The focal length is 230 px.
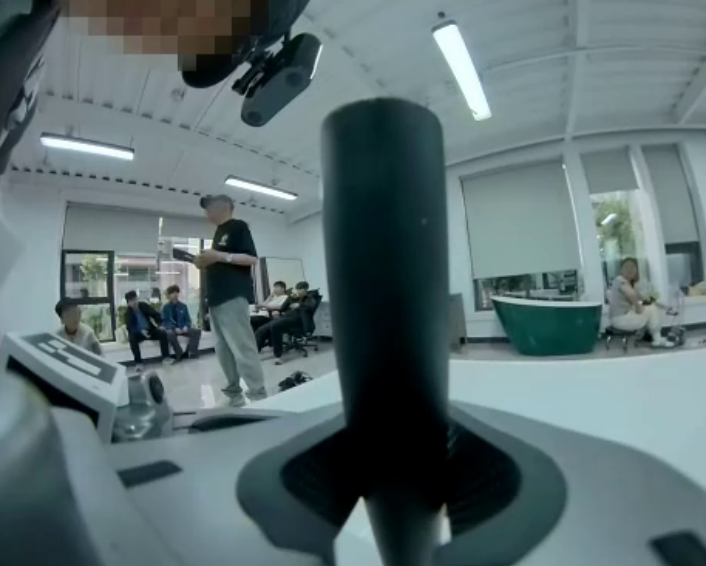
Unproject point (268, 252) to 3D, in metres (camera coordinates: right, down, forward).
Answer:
(-1.733, -0.600, 4.767)

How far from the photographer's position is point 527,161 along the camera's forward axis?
7.689ft

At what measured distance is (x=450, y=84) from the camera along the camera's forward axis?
1.692 metres

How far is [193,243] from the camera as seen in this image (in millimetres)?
4084

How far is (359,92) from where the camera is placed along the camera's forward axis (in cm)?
193.5

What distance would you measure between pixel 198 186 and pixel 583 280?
5.869 m

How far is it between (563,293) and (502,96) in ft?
8.215

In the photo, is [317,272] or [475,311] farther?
[317,272]

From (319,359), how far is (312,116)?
2901 millimetres

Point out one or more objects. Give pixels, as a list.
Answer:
- dark handle (383, 348)

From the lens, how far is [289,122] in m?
2.357

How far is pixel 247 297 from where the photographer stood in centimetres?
163.9

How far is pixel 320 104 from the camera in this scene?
2102mm

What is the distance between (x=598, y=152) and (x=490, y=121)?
154.3cm

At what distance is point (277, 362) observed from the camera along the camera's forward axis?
3055mm

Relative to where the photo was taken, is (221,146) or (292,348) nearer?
(221,146)

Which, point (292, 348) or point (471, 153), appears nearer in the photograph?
point (471, 153)

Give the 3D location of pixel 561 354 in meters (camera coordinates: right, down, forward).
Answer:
(2.057, 0.757, 1.705)
